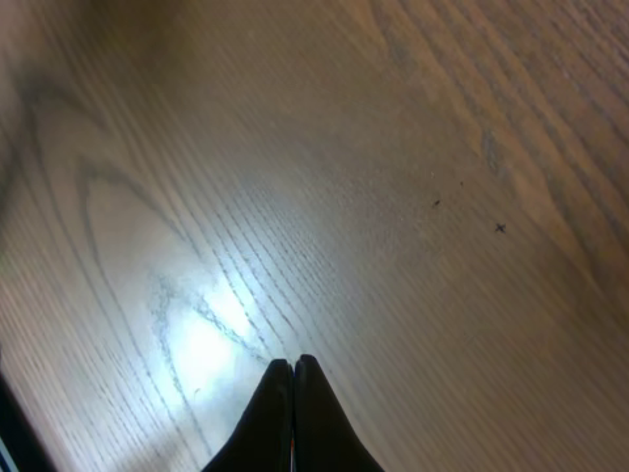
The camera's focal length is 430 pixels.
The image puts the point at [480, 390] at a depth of 0.25 meters.
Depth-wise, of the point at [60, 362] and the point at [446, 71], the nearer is the point at [446, 71].
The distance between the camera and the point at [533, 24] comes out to 0.25 meters.
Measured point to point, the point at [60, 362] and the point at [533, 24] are 0.40 meters apart.
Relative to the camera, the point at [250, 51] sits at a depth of 0.29 meters.
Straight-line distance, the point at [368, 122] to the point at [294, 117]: 0.05 meters.
